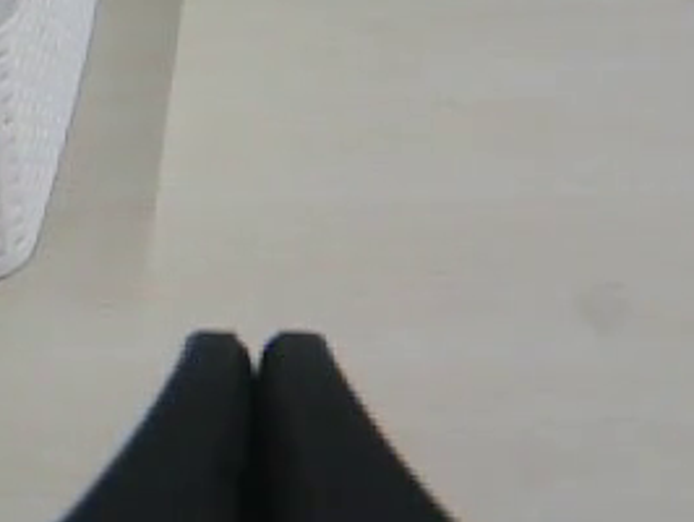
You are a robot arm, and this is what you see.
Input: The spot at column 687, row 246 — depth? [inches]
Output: approx. 16.2 in
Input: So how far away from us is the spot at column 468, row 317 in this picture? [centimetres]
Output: approx. 38.5 cm
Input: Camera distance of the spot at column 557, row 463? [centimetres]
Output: approx. 34.7 cm
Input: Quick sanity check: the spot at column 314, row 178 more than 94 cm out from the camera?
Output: no
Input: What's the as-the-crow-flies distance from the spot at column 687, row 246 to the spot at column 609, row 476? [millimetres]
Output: approx. 97 mm
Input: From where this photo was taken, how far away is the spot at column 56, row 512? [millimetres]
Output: approx. 329 mm
